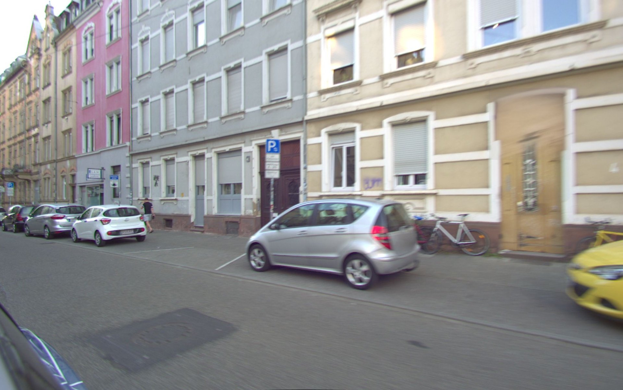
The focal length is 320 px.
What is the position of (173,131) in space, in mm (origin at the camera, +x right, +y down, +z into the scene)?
(-7091, -3204, 17166)

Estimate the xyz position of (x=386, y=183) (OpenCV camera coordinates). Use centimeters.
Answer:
(246, -32, 1001)

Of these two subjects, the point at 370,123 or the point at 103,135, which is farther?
the point at 103,135

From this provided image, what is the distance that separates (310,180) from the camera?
1178 cm

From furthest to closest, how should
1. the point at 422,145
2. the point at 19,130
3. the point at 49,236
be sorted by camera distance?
the point at 19,130, the point at 49,236, the point at 422,145

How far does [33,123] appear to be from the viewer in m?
32.3

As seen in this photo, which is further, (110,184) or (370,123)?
(110,184)

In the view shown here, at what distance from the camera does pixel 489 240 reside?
27.0 ft

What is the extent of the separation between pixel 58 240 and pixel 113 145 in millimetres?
8236

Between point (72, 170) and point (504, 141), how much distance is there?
29.6 metres

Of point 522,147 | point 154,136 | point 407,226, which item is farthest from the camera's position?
point 154,136

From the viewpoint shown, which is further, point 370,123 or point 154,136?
point 154,136

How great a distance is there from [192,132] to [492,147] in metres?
13.1

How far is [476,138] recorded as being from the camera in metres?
8.59

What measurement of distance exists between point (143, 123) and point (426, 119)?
55.0 ft

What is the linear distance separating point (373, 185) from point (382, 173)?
0.49 m

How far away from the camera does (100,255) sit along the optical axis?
10101 mm

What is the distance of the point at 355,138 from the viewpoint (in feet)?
35.1

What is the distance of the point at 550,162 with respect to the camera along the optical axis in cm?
786

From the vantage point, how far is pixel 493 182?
27.3ft

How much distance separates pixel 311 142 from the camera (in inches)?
462

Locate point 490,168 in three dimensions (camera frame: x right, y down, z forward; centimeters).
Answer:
(475, -63, 837)

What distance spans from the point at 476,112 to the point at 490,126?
1.69 ft
